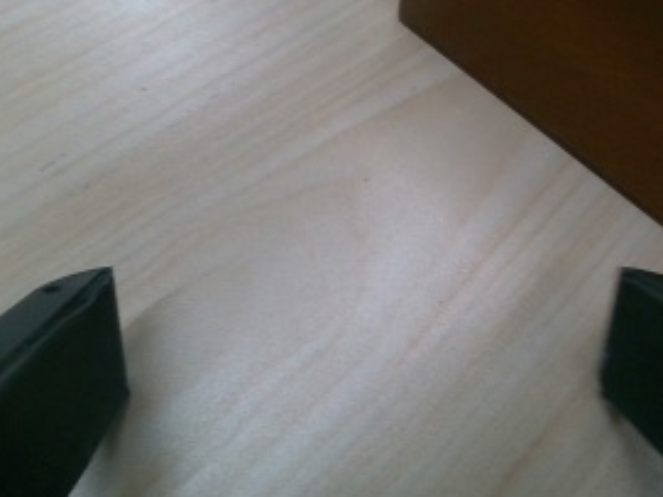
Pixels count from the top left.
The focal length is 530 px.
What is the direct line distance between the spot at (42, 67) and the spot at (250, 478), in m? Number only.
0.129

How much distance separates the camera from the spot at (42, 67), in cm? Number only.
15.1

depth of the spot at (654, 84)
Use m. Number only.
0.120

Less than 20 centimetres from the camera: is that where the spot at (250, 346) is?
yes

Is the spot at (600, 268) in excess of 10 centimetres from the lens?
yes

